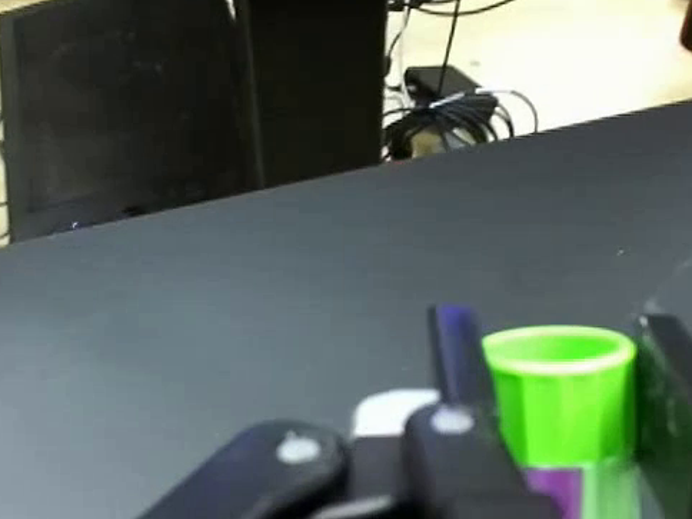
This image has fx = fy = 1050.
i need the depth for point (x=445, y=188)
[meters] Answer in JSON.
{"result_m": 0.50}
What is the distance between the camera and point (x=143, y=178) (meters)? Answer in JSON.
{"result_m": 0.94}
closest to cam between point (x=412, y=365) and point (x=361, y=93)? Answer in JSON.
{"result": "point (x=412, y=365)"}
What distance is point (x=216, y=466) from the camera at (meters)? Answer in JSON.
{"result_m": 0.12}
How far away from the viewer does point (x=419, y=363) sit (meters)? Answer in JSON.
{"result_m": 0.43}
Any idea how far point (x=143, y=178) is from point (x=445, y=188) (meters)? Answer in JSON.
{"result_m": 0.50}
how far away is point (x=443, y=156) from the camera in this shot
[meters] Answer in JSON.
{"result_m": 0.51}
